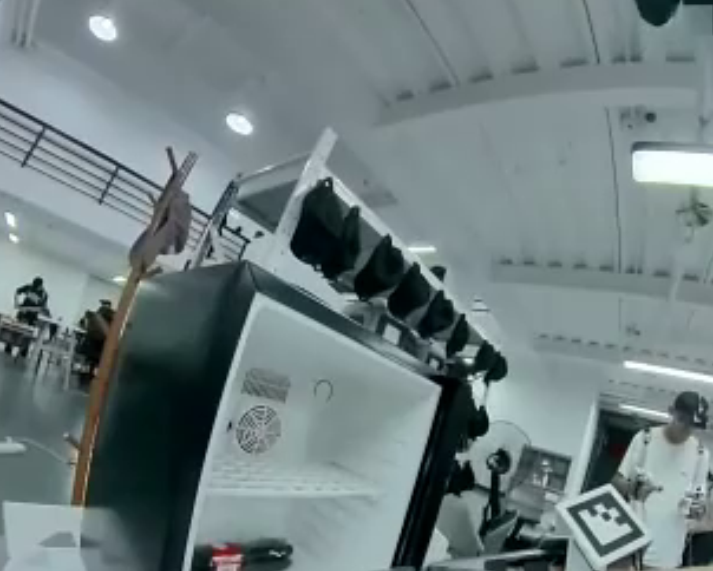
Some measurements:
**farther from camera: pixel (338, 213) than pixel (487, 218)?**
no

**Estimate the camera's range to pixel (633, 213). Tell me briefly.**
Approximately 2.14m.

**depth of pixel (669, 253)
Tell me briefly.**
Somewhere near 2.26m.

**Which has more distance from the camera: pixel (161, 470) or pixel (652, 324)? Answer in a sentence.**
The more distant is pixel (652, 324).

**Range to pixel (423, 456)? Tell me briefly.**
About 0.53m.

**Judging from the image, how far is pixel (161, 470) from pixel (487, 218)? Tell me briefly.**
Roughly 3.08m in a straight line.

